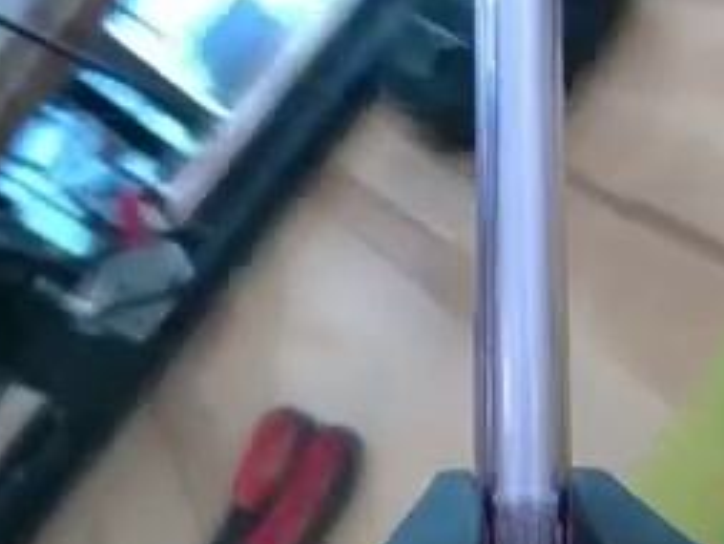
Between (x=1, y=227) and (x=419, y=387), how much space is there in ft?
0.861

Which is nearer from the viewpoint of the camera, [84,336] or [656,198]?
[656,198]

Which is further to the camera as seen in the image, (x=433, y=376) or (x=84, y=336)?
(x=84, y=336)

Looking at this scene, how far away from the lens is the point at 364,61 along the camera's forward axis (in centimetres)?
52.2

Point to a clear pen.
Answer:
(516, 230)

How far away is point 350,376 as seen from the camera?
15.46 inches

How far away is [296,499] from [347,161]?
0.207 m

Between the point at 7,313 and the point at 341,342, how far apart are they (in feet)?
0.629

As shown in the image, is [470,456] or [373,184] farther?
[373,184]

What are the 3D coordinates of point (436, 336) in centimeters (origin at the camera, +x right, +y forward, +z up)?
(3.0, 36.4, -2.5)

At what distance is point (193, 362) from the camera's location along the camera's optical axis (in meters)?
0.508

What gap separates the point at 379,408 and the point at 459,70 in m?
0.149

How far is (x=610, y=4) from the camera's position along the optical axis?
38.7 cm

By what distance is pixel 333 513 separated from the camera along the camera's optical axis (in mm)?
347

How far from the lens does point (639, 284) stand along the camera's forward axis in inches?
11.79

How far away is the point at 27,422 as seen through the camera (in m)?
0.573

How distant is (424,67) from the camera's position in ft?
1.399

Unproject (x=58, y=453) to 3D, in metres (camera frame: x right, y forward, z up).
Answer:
(-0.168, 0.531, -0.102)
